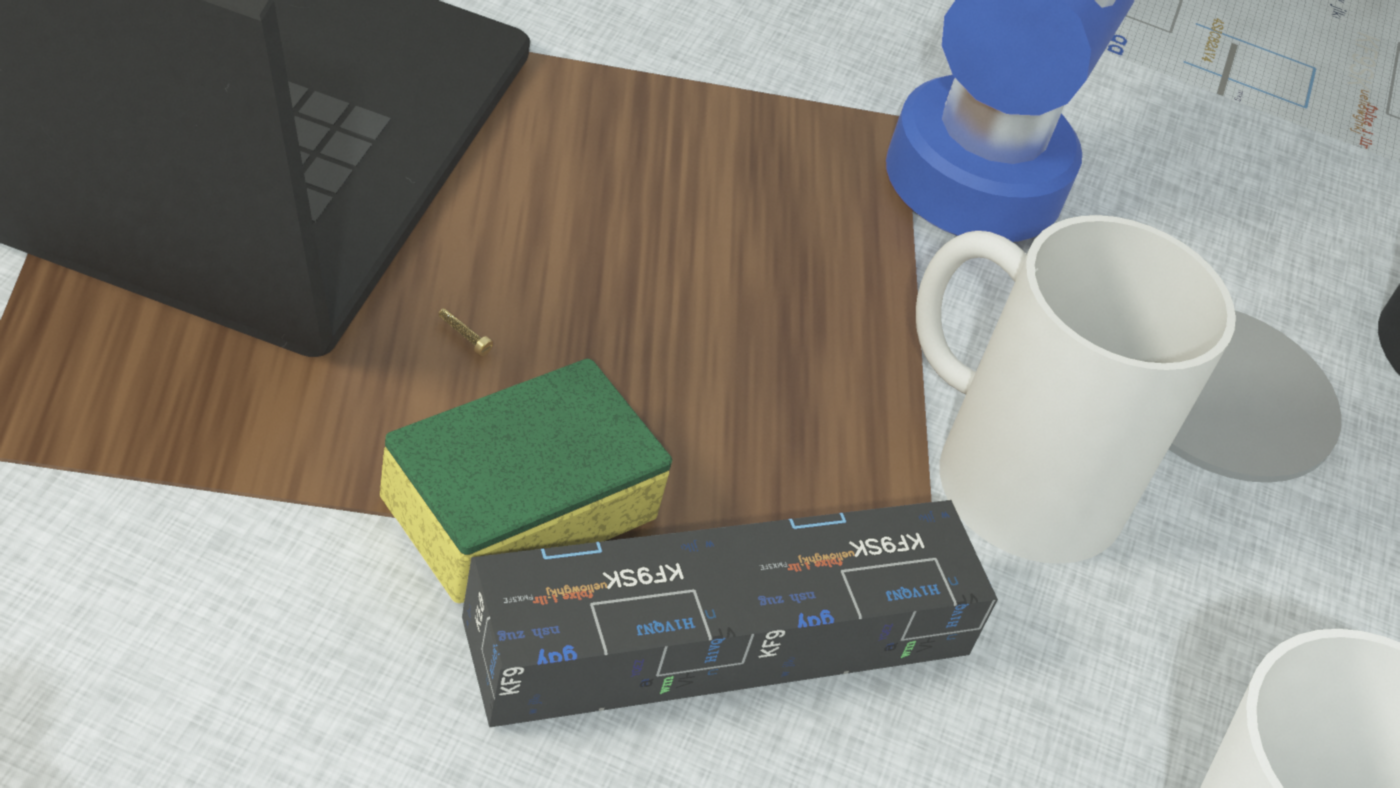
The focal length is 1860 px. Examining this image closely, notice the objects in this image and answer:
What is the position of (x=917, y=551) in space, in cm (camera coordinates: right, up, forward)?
(7.6, -5.5, 65.4)

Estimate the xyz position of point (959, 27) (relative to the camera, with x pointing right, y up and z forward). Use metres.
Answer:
(0.107, 0.151, 0.766)

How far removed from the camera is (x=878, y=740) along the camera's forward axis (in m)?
0.644

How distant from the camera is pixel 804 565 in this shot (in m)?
0.641

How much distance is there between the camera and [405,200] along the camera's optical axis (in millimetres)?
761

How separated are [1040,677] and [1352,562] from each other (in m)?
0.157

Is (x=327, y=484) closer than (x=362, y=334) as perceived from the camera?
Yes

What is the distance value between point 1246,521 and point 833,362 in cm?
17.8

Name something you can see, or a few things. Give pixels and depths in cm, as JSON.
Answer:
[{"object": "bolt", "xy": [467, 333], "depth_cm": 72.7}, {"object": "sponge", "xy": [523, 472], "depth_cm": 64.7}]

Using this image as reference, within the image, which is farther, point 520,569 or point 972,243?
point 972,243

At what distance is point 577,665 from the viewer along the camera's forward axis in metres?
0.602

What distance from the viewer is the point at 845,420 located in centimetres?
74.1

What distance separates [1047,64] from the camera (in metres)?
0.758

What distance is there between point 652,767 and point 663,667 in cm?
3.4

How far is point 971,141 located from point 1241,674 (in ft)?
0.848

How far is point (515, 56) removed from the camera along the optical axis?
837 mm

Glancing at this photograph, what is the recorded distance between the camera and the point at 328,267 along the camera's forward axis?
0.727m

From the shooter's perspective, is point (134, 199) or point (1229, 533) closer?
point (134, 199)
